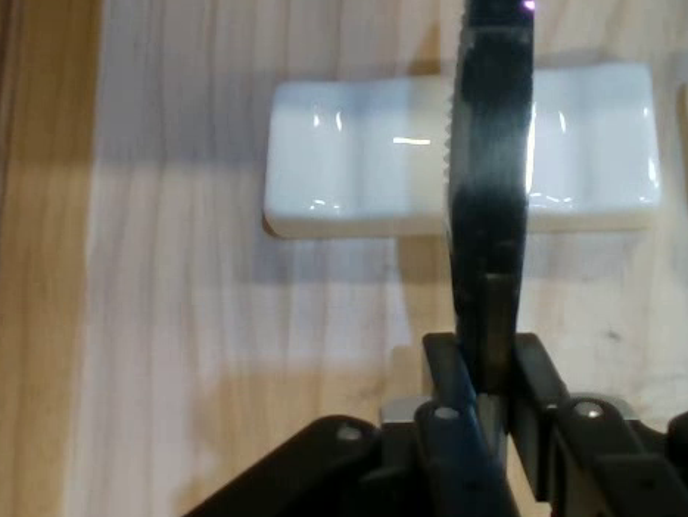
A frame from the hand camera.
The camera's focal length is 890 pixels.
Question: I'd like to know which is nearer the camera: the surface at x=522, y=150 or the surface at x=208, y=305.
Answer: The surface at x=522, y=150

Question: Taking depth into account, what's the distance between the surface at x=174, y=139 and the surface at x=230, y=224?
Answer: 3.3 centimetres

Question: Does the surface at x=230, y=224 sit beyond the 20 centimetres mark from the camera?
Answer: Yes

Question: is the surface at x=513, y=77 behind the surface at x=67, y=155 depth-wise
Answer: No

